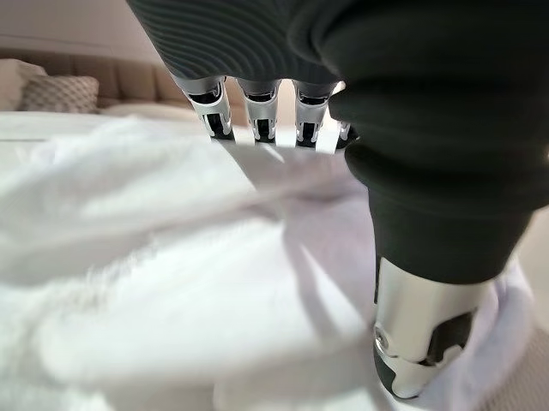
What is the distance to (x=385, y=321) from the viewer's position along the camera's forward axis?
0.214 ft

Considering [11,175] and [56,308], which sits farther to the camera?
[11,175]

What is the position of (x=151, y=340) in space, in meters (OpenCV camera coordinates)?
(-0.040, 0.037, 0.081)

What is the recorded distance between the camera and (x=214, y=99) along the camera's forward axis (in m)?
0.119

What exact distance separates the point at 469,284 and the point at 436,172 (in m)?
0.026

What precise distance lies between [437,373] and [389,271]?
3.4 centimetres

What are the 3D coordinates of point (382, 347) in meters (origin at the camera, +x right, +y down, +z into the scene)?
(0.026, 0.034, 0.070)

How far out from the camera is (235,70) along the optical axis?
8.3cm

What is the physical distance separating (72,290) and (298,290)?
3.02 inches

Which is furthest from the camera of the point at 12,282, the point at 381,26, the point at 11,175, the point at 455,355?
the point at 11,175

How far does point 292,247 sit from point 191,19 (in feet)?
0.243

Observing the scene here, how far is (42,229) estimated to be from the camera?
10.2 cm

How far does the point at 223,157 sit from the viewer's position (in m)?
0.120

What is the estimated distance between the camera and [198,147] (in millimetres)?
122

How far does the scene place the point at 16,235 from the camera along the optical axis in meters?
0.101

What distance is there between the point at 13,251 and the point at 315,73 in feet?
0.410

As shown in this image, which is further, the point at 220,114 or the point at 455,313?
the point at 220,114

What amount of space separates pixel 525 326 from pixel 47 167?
0.190m

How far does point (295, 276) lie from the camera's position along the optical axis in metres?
0.093

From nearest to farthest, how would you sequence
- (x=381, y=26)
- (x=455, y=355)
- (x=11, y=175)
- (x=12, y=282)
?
(x=381, y=26) < (x=455, y=355) < (x=12, y=282) < (x=11, y=175)

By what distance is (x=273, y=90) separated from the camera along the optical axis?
120 millimetres

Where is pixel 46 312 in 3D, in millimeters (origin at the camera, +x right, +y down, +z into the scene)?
(-74, 29, 81)

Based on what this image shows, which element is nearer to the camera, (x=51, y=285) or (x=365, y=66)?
(x=365, y=66)
